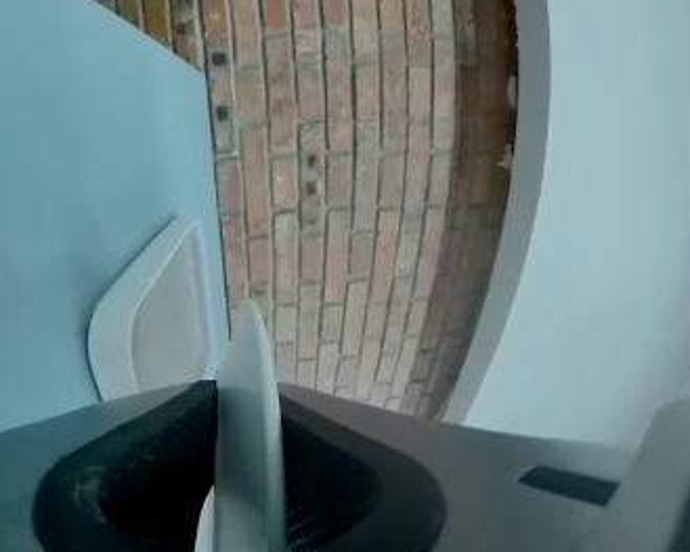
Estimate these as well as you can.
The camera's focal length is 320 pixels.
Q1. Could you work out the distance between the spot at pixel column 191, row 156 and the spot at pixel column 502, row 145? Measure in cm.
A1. 71.2 centimetres.

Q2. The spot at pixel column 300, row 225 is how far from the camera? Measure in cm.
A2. 71.8 centimetres.

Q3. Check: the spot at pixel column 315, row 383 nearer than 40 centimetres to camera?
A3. No.

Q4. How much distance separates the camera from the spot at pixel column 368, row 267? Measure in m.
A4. 0.813 metres.

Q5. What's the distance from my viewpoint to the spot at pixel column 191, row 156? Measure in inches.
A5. 16.3 inches.

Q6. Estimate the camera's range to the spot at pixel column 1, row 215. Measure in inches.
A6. 3.0 inches.

